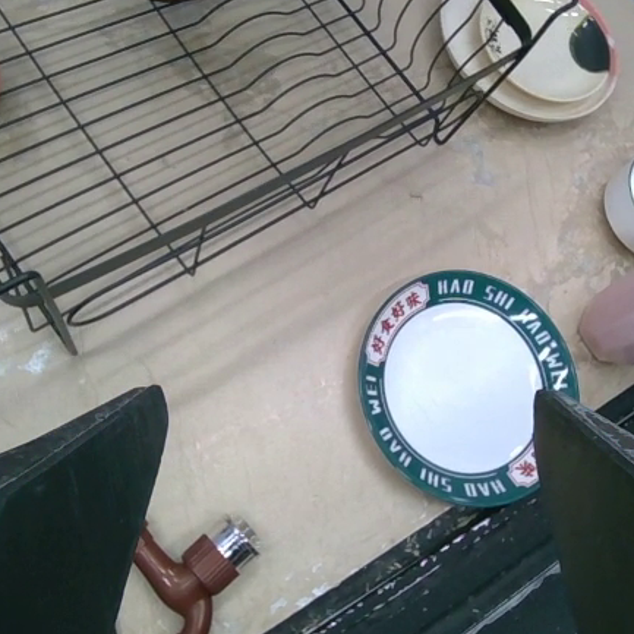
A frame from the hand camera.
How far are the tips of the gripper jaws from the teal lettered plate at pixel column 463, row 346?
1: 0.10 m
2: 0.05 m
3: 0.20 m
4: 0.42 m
4

